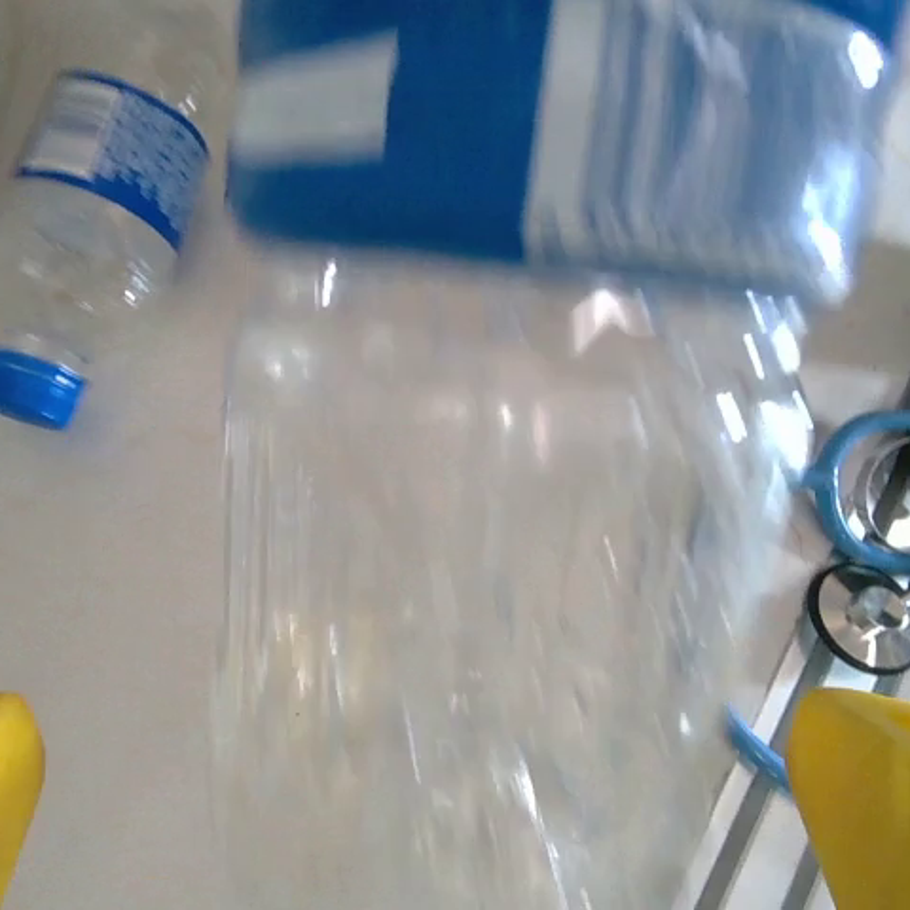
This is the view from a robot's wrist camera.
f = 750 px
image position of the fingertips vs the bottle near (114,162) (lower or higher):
lower
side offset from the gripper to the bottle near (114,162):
left by 0.094 m
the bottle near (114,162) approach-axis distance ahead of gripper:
0.185 m
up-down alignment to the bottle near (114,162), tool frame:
up by 0.053 m
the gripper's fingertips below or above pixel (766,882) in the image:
above
